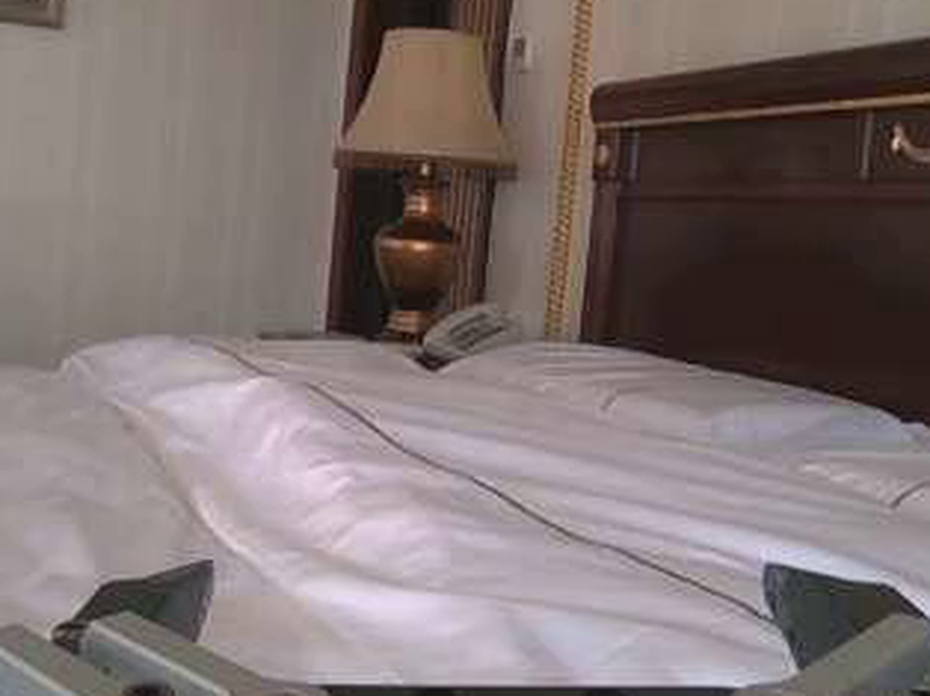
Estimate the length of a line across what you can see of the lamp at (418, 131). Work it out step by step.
Actual span ≈ 56.0 cm
Endpoints: (392, 30), (454, 271)
Span in pixels = sqrt((454 - 392)^2 + (271 - 30)^2) = 249 px
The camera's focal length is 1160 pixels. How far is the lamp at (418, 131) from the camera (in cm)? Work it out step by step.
Distance = focal length * actual span / span in pixels = 1160 * 56.0 / 249 = 260.9 cm
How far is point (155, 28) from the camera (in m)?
3.609
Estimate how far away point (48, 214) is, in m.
3.538
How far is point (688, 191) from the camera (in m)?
2.047
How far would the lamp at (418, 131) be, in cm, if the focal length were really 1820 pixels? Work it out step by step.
Distance = focal length * actual span / span in pixels = 1820 * 56.0 / 249 = 409.3 cm
